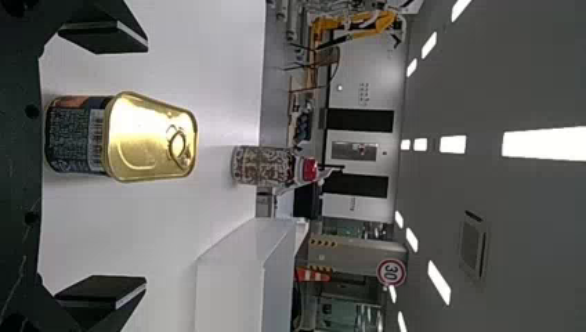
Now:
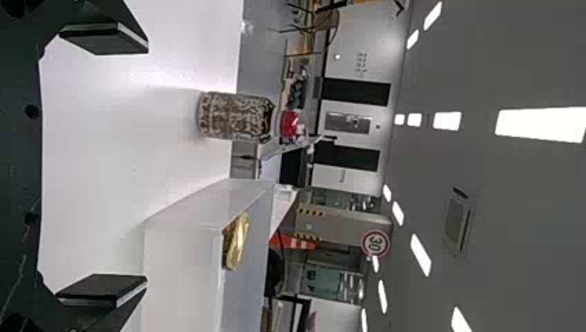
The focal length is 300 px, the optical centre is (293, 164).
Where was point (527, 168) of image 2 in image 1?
[538, 188]
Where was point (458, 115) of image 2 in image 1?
[463, 138]
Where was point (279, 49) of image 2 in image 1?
[285, 85]
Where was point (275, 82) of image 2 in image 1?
[282, 116]
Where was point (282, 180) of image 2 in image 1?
[296, 213]
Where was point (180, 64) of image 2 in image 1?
[220, 127]
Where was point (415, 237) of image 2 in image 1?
[431, 263]
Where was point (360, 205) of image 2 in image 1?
[372, 233]
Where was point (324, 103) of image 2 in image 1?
[329, 132]
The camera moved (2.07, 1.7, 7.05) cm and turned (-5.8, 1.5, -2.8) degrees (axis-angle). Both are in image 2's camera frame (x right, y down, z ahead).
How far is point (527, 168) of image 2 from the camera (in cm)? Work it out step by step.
Match in image 1: (538, 188)
Lens distortion: small
Without the rotation = (538, 188) rotated by (5.8, -1.5, 2.8) degrees = (523, 169)
Parallax in x = 523 - 527 = -4 px, too small to triangulate
Depth by eye: about 277.3 cm
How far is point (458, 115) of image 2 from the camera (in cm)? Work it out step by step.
Match in image 1: (463, 138)
Lens distortion: small
Without the rotation = (463, 138) rotated by (5.8, -1.5, 2.8) degrees = (457, 116)
Parallax in x = 457 - 458 = -1 px, too small to triangulate
Depth by eye: about 468.6 cm
